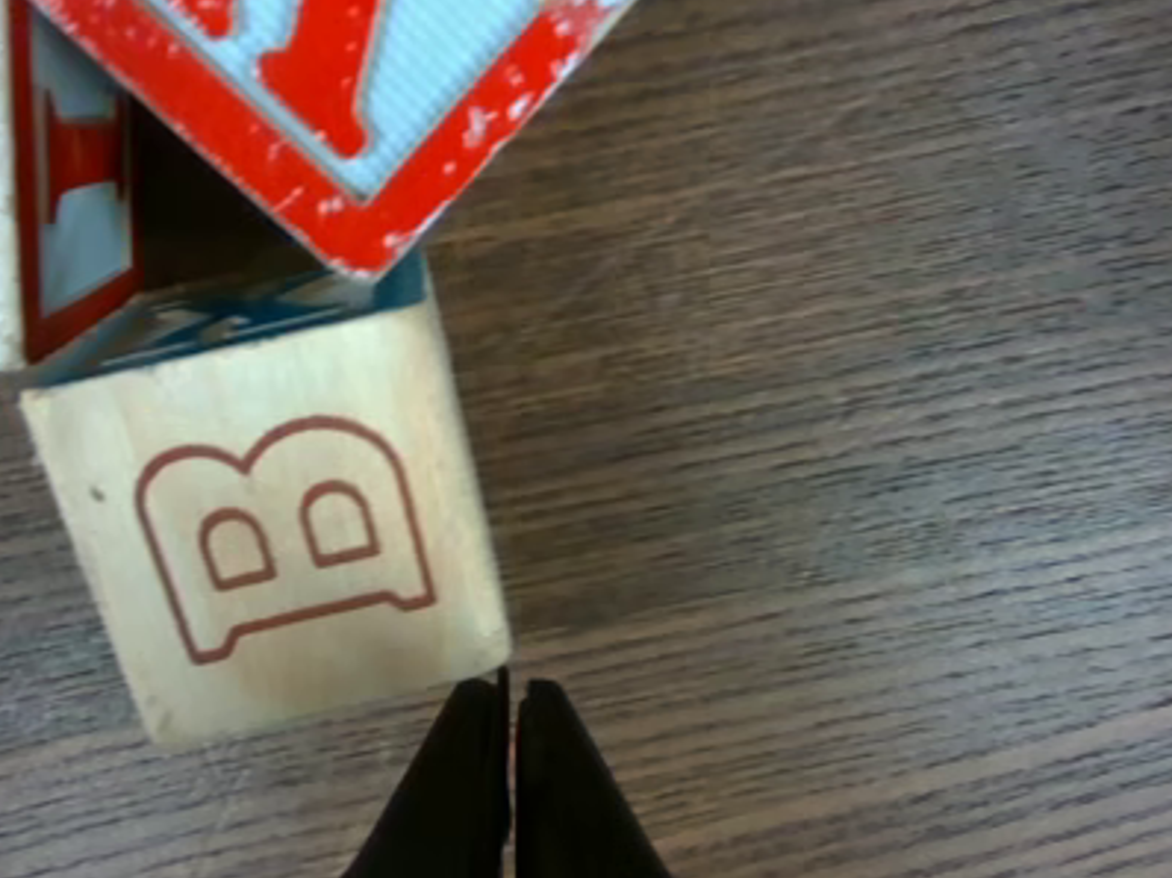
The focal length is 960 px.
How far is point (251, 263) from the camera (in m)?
0.093
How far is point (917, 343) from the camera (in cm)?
10.3
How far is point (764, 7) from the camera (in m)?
0.092
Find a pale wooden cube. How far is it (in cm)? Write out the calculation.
Pixel: (257, 464)
Edges: (78, 548), (470, 455)
Apparent span = √((470 − 78)² + (548 − 455)²) = 403 px
Physical span ≈ 2.9 cm
Depth = focal length × physical span / apparent span = 960 × 2.9 / 403 = 6.9 cm
